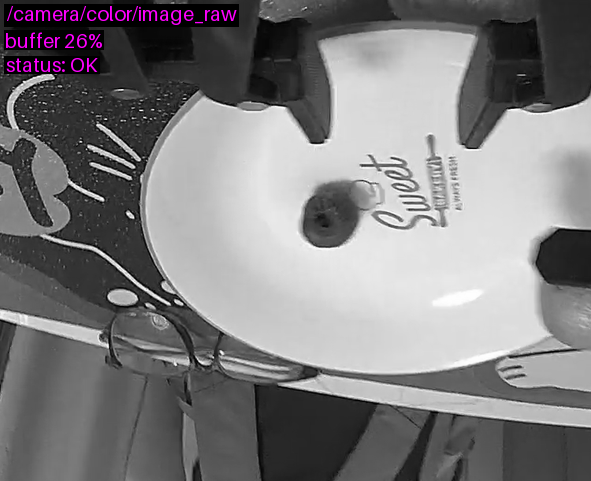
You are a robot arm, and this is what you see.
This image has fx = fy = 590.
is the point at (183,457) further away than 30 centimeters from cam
Yep.
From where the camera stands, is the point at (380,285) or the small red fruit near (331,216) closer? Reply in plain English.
Looking at the point at (380,285) and the small red fruit near (331,216), the camera sits closer to the small red fruit near (331,216).
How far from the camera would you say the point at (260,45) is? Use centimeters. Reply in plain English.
The point at (260,45) lies at roughly 10.1 centimeters from the camera.
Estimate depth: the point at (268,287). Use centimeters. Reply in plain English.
From where the picture was taken, the point at (268,287) is about 28.5 centimeters away.
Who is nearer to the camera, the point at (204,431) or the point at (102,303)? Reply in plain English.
Between the point at (204,431) and the point at (102,303), the one more in the foreground is the point at (102,303).
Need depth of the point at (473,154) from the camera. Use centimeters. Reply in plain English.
The distance from the camera to the point at (473,154) is 23.1 centimeters.
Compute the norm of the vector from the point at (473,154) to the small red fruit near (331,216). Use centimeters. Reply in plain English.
From the point at (473,154) to the small red fruit near (331,216) it is 6.4 centimeters.
